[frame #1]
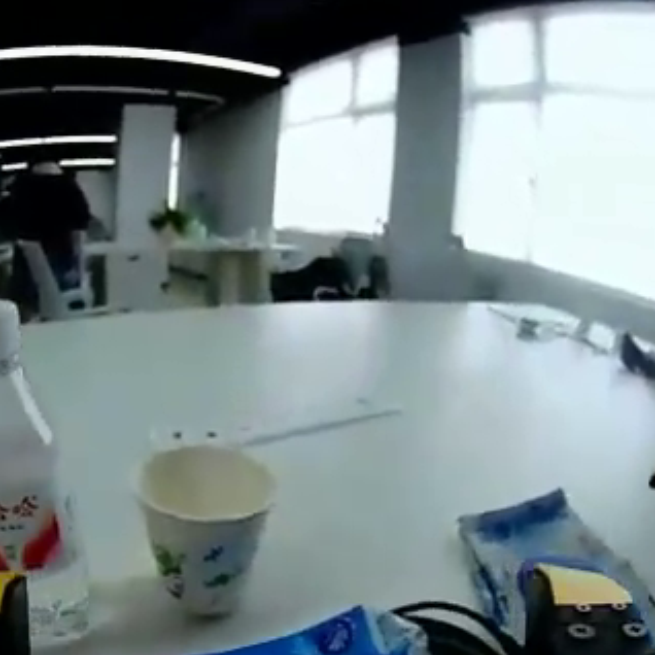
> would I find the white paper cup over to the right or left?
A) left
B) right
A
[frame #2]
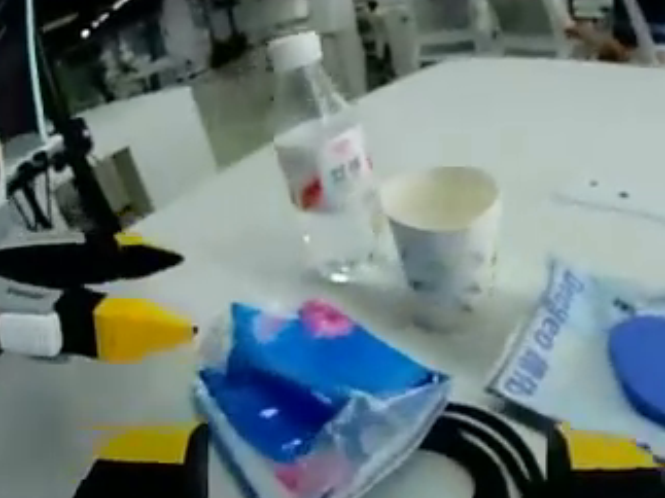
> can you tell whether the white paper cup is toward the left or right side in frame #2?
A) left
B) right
B
